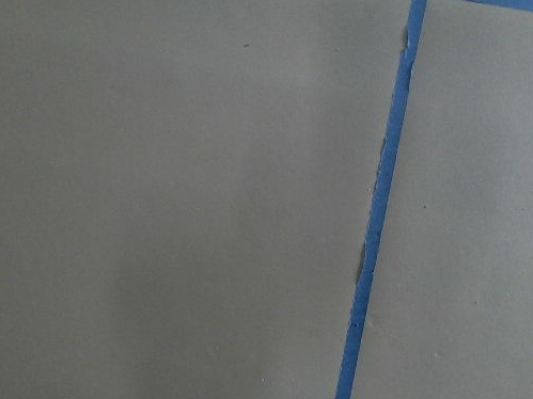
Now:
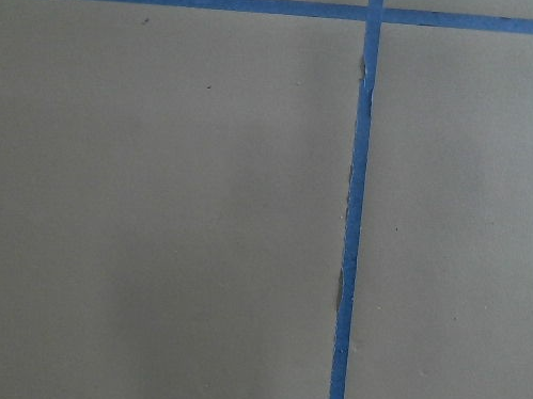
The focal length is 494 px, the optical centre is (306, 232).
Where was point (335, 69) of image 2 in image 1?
[377, 38]
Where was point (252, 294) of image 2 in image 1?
[272, 260]
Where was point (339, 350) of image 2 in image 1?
[354, 324]
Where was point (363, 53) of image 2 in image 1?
[407, 25]
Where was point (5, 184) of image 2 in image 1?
[32, 126]
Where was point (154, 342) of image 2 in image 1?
[168, 299]
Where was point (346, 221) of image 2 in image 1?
[374, 194]
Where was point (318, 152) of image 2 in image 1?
[352, 121]
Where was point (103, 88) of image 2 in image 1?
[138, 36]
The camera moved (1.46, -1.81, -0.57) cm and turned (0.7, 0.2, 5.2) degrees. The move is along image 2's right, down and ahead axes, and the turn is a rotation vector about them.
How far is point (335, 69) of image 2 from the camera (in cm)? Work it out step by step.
In image 1: (377, 38)
Lens distortion: small
Corrected for the turn = (377, 38) rotated by (-0.7, -0.2, -5.2) degrees = (357, 39)
Parallax in y = 39 - 69 = -30 px
Pixels from centre = 39 - 232 = -193 px
Depth = (focal length × move down - pixels from centre × move ahead) / parallax = (494 × (-1.81) - (-193) × (-0.57)) / (-30) = (-894.14 - 110.01) / (-30) = -1004.15 / (-30) = 33.5 cm
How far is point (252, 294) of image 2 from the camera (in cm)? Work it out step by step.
In image 1: (272, 260)
Lens distortion: small
Corrected for the turn = (272, 260) rotated by (-0.7, -0.2, -5.2) degrees = (273, 269)
Parallax in y = 269 - 294 = -25 px
Pixels from centre = 269 - 232 = 37 px
Depth = (focal length × move down - pixels from centre × move ahead) / parallax = (494 × (-1.81) - 37 × (-0.57)) / (-25) = (-894.14 - (-21.09)) / (-25) = -873.05 / (-25) = 34.9 cm
